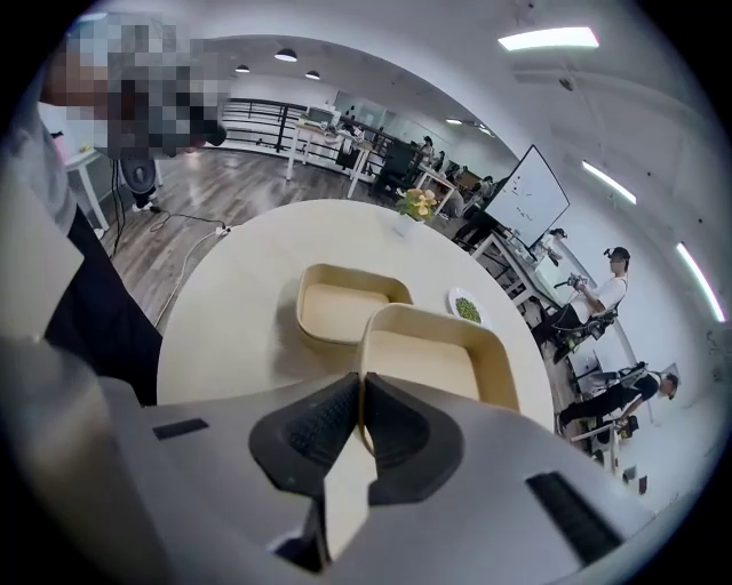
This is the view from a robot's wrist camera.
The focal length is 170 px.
Question: What's the distance to pixel column 323, row 229 from the camera position?
A) 0.79 meters B) 1.57 meters C) 0.39 meters
Answer: C

Question: Distance from camera to pixel column 276, row 149 minus distance to pixel column 504, row 330: what is it?
A) 1.36 meters B) 2.06 meters
Answer: B

Question: camera to pixel column 265, row 154 longer than camera to pixel column 419, row 169?
A) Yes B) No
Answer: B

Question: distance from camera to pixel column 363, row 263?
A) 0.57 meters B) 0.37 meters
Answer: B

Question: Does the gap between the lens and pixel column 387, row 203 exceed 4 meters?
A) Yes B) No
Answer: B

Question: So how far is pixel column 363, row 263 from pixel column 265, row 154?
A) 12.41 meters B) 2.03 meters C) 6.79 meters D) 3.71 meters
Answer: D

Question: Say how far pixel column 323, row 229 is from pixel column 387, row 203.
A) 1.34 meters B) 12.37 meters C) 2.82 meters D) 5.90 meters
Answer: C

